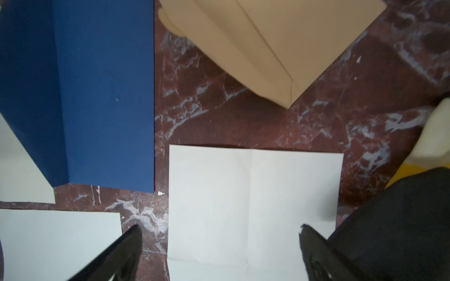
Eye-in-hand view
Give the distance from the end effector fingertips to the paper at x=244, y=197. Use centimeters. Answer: My estimate: 8.8 centimeters.
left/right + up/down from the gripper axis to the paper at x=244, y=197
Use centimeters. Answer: The gripper should go 2.7 centimeters right and 4.4 centimeters down.
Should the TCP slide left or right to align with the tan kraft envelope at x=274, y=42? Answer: Looks like right.
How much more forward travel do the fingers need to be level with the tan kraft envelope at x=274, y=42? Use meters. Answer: The tan kraft envelope at x=274, y=42: 0.113 meters.
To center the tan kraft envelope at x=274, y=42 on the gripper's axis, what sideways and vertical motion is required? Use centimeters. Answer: You'd move 5.1 centimeters right and 9.9 centimeters up.
